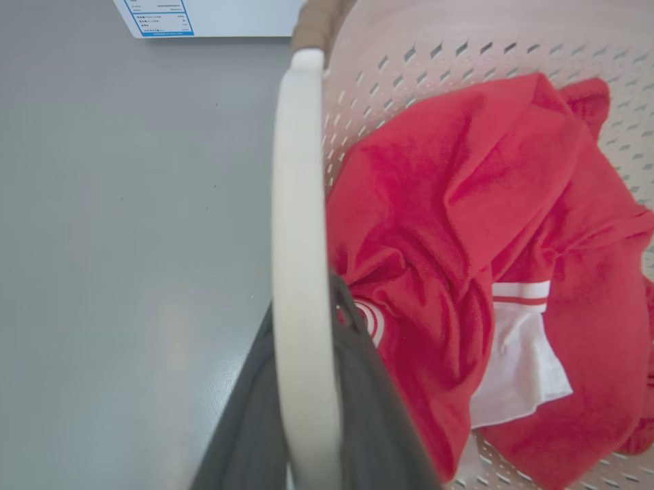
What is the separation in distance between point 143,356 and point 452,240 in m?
0.198

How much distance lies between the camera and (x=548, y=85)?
161 mm

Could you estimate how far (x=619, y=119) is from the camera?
199mm

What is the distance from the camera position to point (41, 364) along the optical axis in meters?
0.203

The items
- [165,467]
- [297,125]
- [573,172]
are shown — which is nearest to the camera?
[297,125]

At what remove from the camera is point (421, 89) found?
0.522 ft

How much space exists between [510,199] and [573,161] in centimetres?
3.3

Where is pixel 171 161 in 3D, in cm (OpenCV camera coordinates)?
(-10.7, -5.7, 22.6)

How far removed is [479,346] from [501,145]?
9.3 centimetres

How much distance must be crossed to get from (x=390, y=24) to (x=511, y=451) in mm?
207

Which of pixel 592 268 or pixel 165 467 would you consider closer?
pixel 592 268

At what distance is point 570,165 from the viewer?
151mm

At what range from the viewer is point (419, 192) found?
166 mm

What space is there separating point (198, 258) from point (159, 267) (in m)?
0.026

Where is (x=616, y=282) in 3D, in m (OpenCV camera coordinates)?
(0.137, 0.018, 0.160)

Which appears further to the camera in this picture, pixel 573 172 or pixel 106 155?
pixel 106 155

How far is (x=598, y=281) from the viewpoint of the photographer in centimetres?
16.1

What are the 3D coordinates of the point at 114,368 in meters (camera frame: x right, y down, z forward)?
(-0.135, 0.079, 0.209)

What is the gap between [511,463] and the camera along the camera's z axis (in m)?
0.174

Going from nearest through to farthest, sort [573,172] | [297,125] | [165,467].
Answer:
[297,125] → [573,172] → [165,467]

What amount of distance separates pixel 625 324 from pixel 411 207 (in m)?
0.114

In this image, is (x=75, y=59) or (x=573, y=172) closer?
(x=573, y=172)

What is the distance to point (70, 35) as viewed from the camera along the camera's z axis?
22.4cm
